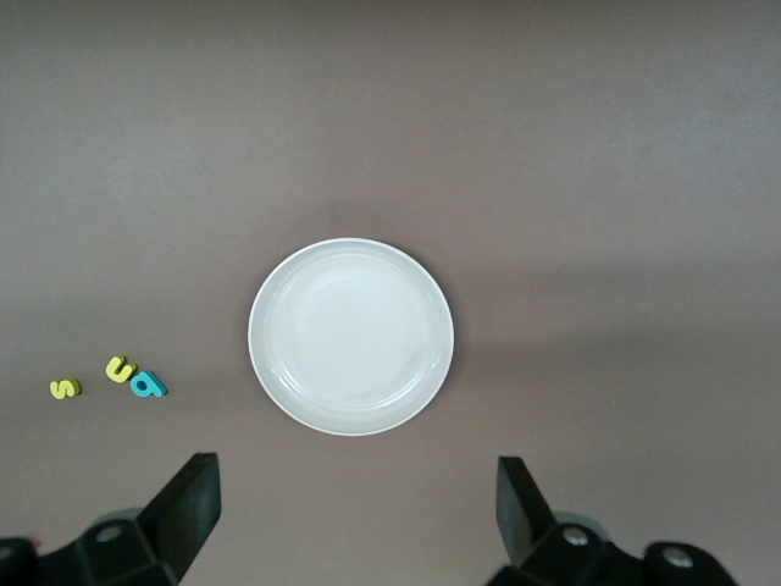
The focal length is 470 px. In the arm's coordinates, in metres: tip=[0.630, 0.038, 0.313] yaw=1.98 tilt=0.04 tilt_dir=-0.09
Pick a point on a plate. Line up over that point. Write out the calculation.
Plate: pixel (350, 322)
Spot straight below the gripper: (386, 306)
Error right in the image ≈ -0.035 m
Error up in the image ≈ -0.016 m
Image right, in the arm's axes = (cos(yaw), sin(yaw)) = (cos(1.98), sin(1.98)) = (-0.398, 0.917)
Image up, in the arm's axes = (-sin(yaw), cos(yaw)) = (-0.917, -0.398)
Move = error right × image right + error up × image up = -0.035 × (-0.398, 0.917) + (-0.016) × (-0.917, -0.398) = (0.029, -0.026) m
Goal = tip + move = (0.630, 0.038) + (0.029, -0.026) = (0.659, 0.012) m
Length of the move = √(0.029² + (-0.026)²) = 0.039 m
Lined up before moving (within 0.02 m)? 0.039 ≥ 0.02, so no
